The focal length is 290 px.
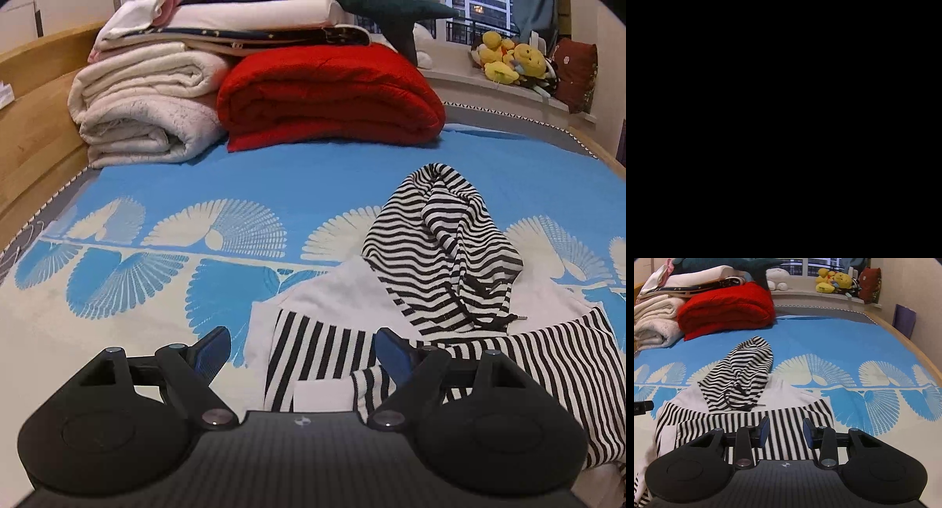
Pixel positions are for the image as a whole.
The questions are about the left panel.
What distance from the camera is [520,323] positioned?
275mm

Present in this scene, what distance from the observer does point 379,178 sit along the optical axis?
551 mm

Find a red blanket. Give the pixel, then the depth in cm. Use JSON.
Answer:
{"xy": [333, 93], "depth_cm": 57.6}

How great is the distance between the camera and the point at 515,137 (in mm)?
689

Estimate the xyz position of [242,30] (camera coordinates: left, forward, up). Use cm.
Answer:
(16.8, 57.3, 60.8)

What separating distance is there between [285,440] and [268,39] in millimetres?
820

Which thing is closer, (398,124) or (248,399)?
(248,399)

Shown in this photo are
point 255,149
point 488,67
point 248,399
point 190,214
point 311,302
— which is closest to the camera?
point 248,399

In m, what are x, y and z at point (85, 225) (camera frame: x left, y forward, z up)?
(0.527, 0.540, 0.082)

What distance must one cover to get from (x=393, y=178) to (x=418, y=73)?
0.35m

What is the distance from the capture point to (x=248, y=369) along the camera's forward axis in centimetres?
27.1

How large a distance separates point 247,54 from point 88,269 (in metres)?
0.66

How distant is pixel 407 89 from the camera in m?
0.55

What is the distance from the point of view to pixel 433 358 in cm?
8.9

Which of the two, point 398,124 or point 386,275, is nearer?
point 386,275

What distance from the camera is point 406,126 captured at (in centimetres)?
62.2

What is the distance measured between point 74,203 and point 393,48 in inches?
41.02

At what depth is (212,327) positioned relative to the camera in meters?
0.33

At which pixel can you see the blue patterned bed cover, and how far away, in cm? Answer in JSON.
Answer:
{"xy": [234, 187], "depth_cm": 57.2}
